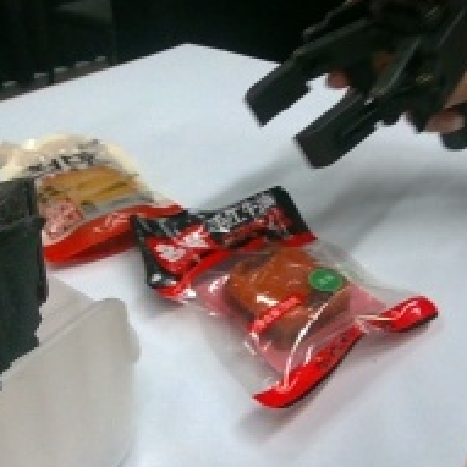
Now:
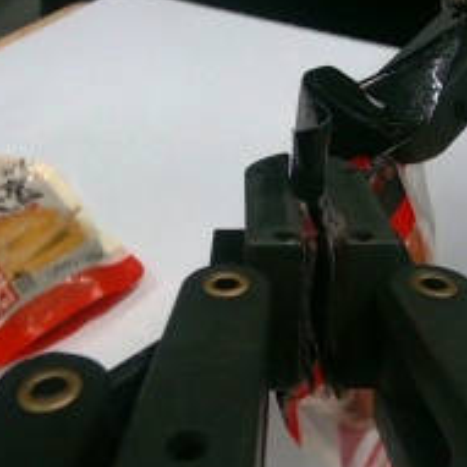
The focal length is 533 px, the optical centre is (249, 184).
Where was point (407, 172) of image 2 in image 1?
moved
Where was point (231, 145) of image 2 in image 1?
[268, 147]
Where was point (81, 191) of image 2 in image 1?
[140, 165]
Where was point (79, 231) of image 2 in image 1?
[135, 186]
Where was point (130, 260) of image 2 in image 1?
[175, 207]
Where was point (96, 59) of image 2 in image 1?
[162, 87]
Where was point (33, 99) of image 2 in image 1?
[107, 108]
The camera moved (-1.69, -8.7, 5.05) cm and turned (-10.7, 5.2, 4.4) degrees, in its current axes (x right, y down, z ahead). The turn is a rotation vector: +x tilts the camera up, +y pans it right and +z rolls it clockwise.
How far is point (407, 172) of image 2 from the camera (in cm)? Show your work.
In image 1: it moved, so can't triangulate
Depth ~ 14.9 cm
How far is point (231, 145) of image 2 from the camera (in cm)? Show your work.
In image 1: (268, 147)
Lens distortion: small
With the camera's turn undone = (268, 147) rotated by (10.7, -5.2, -4.4) degrees = (212, 45)
Parallax in y = 45 - 145 = -100 px
Pixels from centre = 45 - 184 = -139 px
Depth = (focal length * move down - pixels from centre * move ahead) / parallax = (533 * (-8.7) - (-139) * 5.05) / (-100) = (-4637.1 - (-701.95)) / (-100) = -3935.15 / (-100) = 39.4 cm
